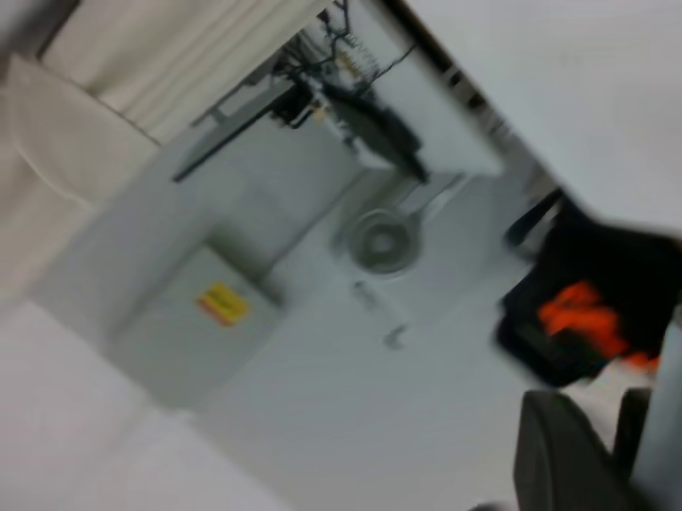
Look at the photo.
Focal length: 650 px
The spot at x=115, y=212 has a depth from the camera of 3.04 meters.
Relative to the camera, the spot at x=487, y=89 sits at a depth of 0.73 meters.
Of the spot at x=554, y=466 and the spot at x=139, y=287, the lower depth value goes to the spot at x=554, y=466.
The camera sees the spot at x=544, y=312 at a depth of 2.23 meters.
As the crow flies, the spot at x=115, y=212 to the spot at x=201, y=322 is 0.66 meters.
